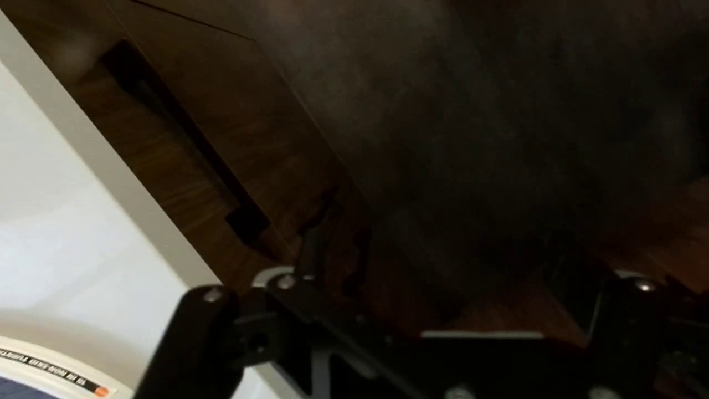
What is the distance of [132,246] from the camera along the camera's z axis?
0.306 m

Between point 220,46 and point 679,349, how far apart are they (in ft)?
2.454

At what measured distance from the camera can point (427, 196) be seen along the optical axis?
1.161m

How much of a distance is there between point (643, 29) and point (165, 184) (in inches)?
45.72

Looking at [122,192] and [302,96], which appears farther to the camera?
[302,96]

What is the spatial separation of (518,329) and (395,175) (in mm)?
503

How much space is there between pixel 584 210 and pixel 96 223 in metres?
1.183

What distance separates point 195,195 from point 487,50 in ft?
2.978

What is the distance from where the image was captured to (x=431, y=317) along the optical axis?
3.672ft

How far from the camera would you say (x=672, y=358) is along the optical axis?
0.113 m

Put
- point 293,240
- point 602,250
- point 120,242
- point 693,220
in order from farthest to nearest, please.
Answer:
point 602,250 → point 693,220 → point 293,240 → point 120,242

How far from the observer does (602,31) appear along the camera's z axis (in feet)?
3.317

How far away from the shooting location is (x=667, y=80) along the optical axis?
1.029 metres

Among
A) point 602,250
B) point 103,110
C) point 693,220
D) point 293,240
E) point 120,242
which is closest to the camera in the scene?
point 120,242

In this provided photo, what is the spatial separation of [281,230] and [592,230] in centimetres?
100.8

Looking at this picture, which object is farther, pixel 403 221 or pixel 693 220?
pixel 403 221

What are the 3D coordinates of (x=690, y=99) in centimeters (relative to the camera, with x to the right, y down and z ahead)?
(85.1, -26.0, 103.8)

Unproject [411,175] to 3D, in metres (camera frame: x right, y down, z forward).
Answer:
(0.156, -0.073, 1.146)

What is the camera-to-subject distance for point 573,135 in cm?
108.6

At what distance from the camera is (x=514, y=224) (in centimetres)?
116.8

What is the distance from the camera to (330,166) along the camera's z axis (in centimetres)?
90.0

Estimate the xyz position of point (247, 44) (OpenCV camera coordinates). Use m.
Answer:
(-0.237, -0.343, 0.885)

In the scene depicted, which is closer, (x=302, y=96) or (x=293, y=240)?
(x=293, y=240)
